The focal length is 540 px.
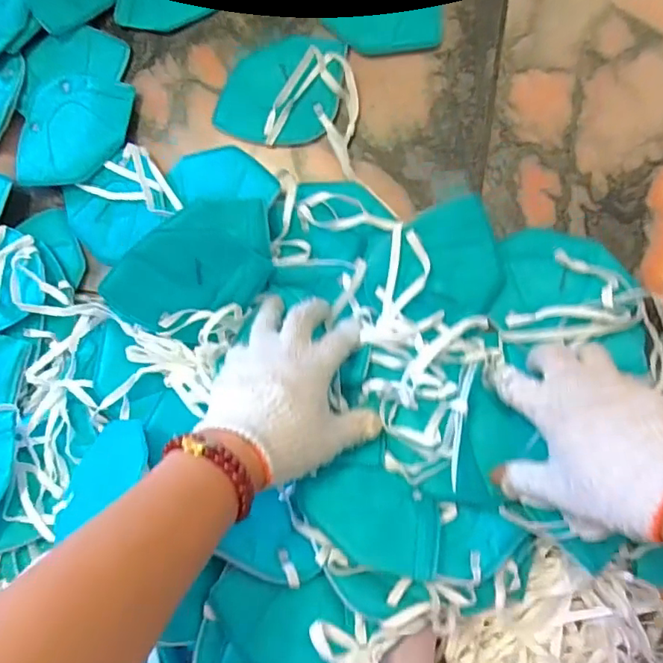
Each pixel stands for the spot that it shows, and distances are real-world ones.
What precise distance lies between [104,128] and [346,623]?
49.4 cm

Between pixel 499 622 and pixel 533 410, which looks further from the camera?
pixel 499 622

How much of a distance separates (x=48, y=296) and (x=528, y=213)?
1.452ft

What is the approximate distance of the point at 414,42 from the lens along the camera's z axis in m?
0.494

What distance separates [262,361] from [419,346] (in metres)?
0.131

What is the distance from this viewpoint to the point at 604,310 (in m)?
0.425

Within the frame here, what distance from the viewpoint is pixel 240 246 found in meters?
0.465

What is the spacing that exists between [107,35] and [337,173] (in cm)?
28.0

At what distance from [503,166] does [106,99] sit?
389 mm

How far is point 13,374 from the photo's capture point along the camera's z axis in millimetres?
494

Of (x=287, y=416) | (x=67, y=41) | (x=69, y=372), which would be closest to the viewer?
(x=287, y=416)

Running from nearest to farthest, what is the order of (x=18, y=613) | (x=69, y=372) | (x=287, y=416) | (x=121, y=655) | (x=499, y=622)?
(x=18, y=613) < (x=121, y=655) < (x=287, y=416) < (x=499, y=622) < (x=69, y=372)

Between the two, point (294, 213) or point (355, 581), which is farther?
point (294, 213)

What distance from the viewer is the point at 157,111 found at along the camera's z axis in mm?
537

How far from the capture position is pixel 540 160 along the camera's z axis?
1.573 ft

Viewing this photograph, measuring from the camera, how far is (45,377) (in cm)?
49.2

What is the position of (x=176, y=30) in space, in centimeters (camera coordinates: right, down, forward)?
(-15.7, -30.5, 54.4)

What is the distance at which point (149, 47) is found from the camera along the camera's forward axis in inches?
21.41

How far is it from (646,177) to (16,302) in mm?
571

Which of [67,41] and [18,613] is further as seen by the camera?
[67,41]

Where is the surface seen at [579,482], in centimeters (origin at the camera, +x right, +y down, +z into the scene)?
(16.1, 9.8, 34.7)

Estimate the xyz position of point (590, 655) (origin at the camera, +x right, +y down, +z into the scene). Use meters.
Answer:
(0.200, 0.250, 0.413)

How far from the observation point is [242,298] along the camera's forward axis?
47.9cm
